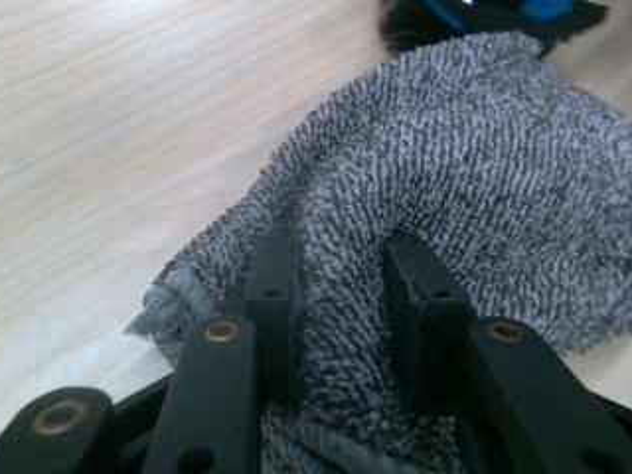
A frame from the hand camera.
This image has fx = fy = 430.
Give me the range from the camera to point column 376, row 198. 0.094 metres.
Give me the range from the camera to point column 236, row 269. 0.095 metres.
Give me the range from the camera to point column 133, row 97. 0.143 metres.
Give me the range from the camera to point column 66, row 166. 0.132 metres.
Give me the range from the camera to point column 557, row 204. 0.101 metres.
